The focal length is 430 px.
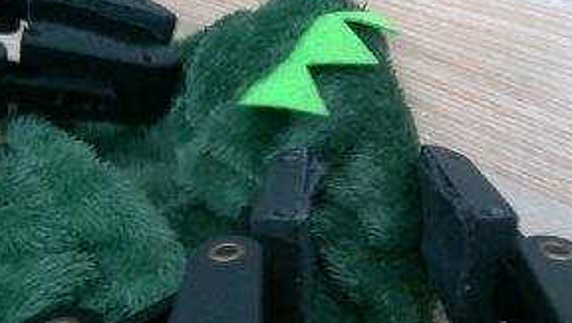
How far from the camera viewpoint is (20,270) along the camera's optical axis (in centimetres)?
8.2

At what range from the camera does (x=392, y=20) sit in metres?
0.147

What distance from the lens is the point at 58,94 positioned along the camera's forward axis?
3.88 inches

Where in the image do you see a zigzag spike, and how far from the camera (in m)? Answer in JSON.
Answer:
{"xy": [318, 62], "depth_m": 0.095}

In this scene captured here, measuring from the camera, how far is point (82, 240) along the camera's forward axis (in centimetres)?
8.6

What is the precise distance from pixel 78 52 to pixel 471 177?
86 mm

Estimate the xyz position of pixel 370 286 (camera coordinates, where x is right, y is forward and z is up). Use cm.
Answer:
(1.6, 7.8, -2.3)

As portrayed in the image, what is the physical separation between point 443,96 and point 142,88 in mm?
84

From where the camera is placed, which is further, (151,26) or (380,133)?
(151,26)

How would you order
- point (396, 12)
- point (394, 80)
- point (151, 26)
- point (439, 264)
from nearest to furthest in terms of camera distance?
point (439, 264)
point (394, 80)
point (151, 26)
point (396, 12)

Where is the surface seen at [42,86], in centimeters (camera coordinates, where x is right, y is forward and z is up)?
(-5.1, 9.6, 1.6)

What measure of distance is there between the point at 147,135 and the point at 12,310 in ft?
0.160

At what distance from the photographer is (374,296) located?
0.077 m

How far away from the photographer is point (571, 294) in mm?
54

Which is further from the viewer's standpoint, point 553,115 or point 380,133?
point 553,115

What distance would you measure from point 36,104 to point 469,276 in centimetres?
9.3

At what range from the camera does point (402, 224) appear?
0.277ft

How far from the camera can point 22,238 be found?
0.278ft
